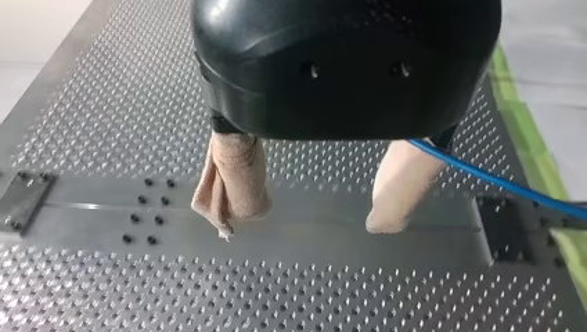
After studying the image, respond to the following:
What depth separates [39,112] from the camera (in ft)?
2.205

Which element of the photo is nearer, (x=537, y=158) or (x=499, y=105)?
(x=537, y=158)

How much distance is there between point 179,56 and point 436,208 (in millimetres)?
531

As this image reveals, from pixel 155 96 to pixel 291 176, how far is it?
288 mm

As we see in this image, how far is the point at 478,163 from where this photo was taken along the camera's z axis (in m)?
0.622

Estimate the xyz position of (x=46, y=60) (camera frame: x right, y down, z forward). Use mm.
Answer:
(-467, -221, 782)

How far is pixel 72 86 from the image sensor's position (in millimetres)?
716

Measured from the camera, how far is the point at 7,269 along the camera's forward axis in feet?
1.623

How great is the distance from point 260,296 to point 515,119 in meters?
0.502

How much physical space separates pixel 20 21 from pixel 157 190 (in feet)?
1.948

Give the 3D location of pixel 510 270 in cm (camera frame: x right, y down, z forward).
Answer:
(25.6, 11.0, 51.0)

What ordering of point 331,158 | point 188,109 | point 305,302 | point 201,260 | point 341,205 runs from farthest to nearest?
point 188,109
point 331,158
point 341,205
point 201,260
point 305,302

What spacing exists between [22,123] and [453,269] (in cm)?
66.0

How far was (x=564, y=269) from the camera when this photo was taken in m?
0.512

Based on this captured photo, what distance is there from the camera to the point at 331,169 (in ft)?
2.006

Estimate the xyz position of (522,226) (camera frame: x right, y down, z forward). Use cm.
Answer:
(29.1, 6.1, 54.9)

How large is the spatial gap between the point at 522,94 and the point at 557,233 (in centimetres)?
29.0

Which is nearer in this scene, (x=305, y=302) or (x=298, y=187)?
(x=305, y=302)

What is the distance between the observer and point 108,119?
0.667 m

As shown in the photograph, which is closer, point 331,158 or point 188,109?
point 331,158

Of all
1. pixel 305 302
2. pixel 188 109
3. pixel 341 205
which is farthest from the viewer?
pixel 188 109

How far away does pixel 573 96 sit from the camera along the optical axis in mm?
733

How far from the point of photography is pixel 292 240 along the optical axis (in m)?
0.531
